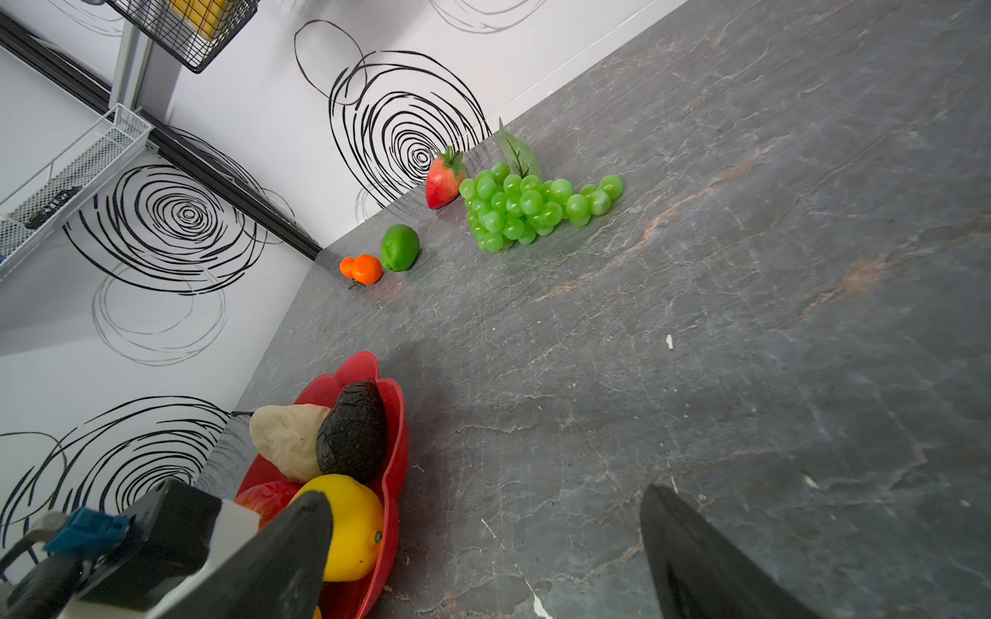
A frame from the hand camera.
Q1. Gripper's trailing side when heading for the red strawberry near <445, 175>, camera view: right or left?
A1. right

Q2. On a centred gripper, which side is a bumper pad against the fruit bowl near <346, 598> least needed, right or left?
A2. right

